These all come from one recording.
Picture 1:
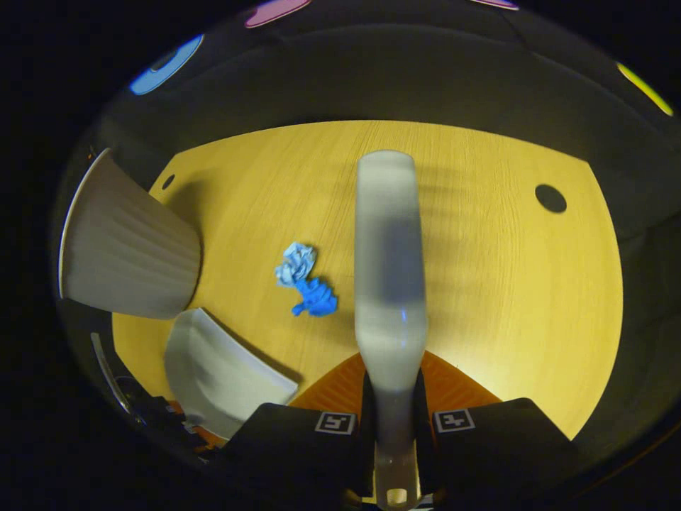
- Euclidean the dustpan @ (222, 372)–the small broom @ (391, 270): 29 centimeters
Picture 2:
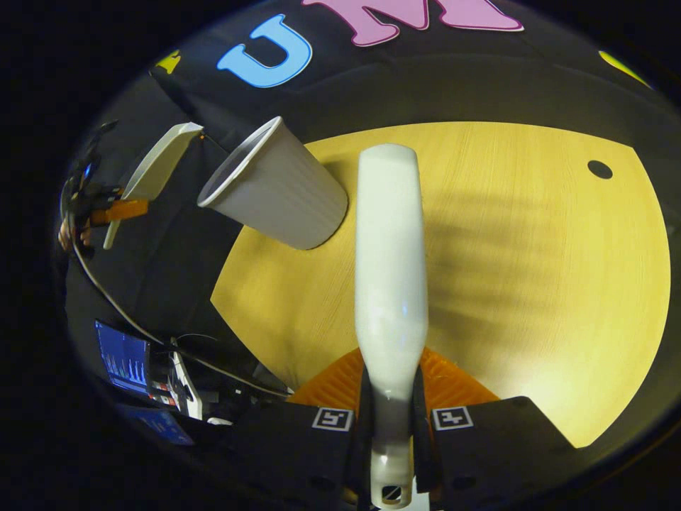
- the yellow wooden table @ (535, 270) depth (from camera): 16 centimeters
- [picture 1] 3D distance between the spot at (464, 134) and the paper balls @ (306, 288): 32 centimeters
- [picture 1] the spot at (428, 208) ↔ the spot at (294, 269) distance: 16 centimeters
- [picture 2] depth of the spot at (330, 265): 32 centimeters
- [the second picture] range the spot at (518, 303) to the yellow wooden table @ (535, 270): 4 centimeters
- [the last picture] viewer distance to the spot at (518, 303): 17 centimeters
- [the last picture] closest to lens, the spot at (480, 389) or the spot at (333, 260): The spot at (480, 389)
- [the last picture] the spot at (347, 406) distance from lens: 7 centimeters
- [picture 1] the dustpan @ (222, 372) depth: 23 centimeters
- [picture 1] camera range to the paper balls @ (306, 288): 22 centimeters
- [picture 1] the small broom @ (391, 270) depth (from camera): 9 centimeters
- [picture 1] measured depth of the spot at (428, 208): 23 centimeters
